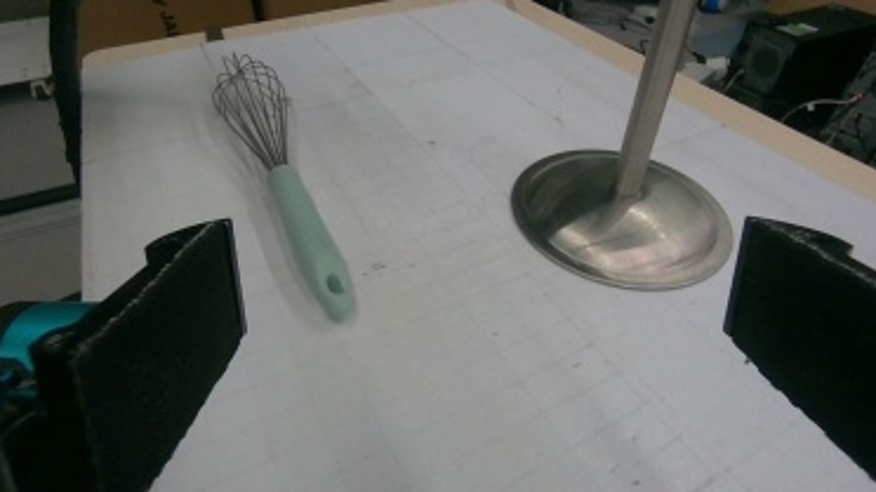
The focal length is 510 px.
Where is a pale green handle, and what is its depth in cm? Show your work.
Pixel: (312, 246)
Edges: (293, 251), (329, 233)
Size in the image = sqrt((329 - 293)^2 + (251 - 233)^2) = 40 px
Physical size: about 2.3 cm
Depth = focal length * physical size / size in the image = 510 * 2.3 / 40 = 29.3 cm
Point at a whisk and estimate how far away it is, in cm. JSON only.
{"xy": [250, 92], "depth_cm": 48.8}
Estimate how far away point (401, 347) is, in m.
0.268
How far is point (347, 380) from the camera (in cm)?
25.3
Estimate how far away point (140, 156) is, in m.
0.405
